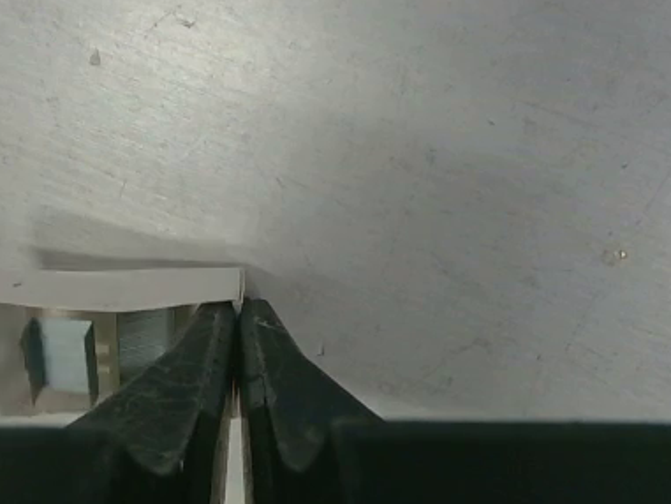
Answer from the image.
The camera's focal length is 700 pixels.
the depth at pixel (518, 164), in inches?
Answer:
About 5.1 inches.
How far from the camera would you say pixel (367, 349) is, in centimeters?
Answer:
Roughly 15.4 centimeters from the viewpoint.
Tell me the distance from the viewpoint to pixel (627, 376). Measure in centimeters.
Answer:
Somewhere near 15.1 centimeters.
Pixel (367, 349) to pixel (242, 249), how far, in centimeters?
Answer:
Estimated: 3.5 centimeters.
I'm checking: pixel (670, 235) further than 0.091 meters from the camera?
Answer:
yes
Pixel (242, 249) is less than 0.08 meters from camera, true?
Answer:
no
